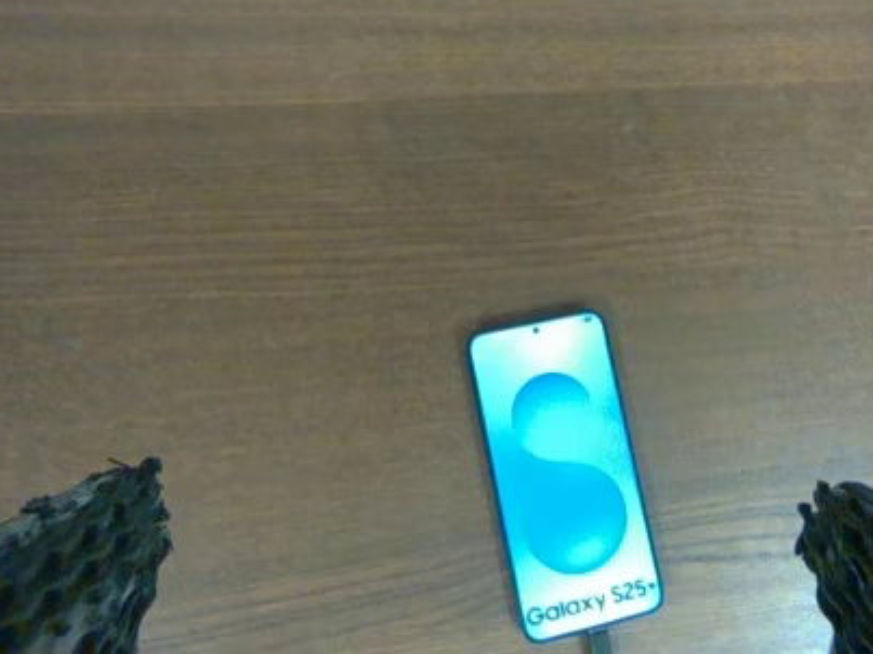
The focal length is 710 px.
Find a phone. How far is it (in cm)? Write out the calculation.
Pixel: (568, 490)
Endpoints: (494, 490), (634, 462)
Apparent span = sqrt((634 - 494)**2 + (490 - 462)**2) = 143 px
Actual span ~ 7.5 cm
Distance = focal length * actual span / apparent span = 710 * 7.5 / 143 = 37.2 cm
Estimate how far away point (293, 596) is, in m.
0.342
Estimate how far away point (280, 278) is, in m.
0.364
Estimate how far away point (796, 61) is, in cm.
43.1
